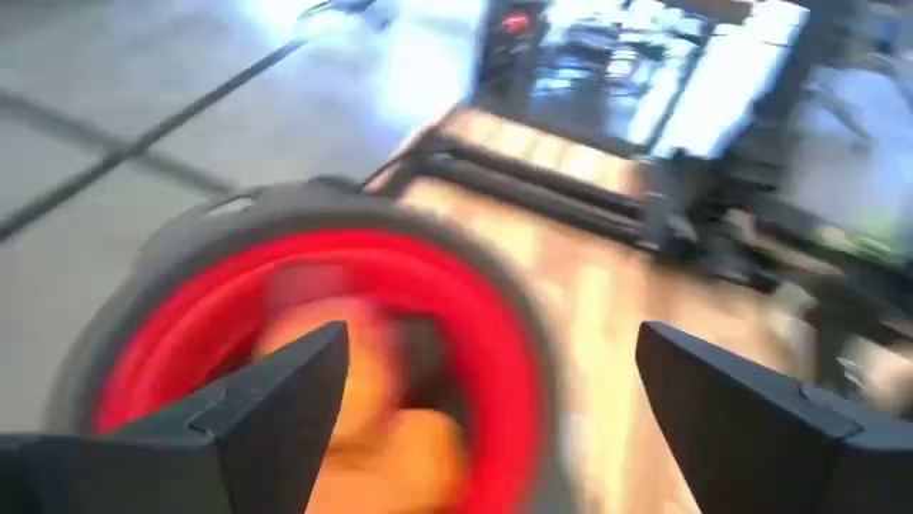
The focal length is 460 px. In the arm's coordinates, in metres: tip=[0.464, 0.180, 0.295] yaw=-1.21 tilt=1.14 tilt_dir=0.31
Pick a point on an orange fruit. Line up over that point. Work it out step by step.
Orange fruit: at (393, 427)
Where the gripper would land: below the image
Error right in the image ~ -0.030 m
Error up in the image ~ 0.037 m
Image right, in the arm's axes = (cos(yaw), sin(yaw)) = (cos(-1.21), sin(-1.21)) = (0.353, -0.936)
Image up, in the arm's axes = (-sin(yaw), cos(yaw)) = (0.936, 0.353)
Move = error right * image right + error up * image up = -0.030 * (0.353, -0.936) + 0.037 * (0.936, 0.353) = (0.024, 0.041) m
New position = tip + move = (0.464, 0.180) + (0.024, 0.041) = (0.488, 0.221) m
Length of the move = sqrt(0.024**2 + 0.041**2) = 0.048 m
Lined up already (within 0.02 m)? 0.048 >= 0.02, so no
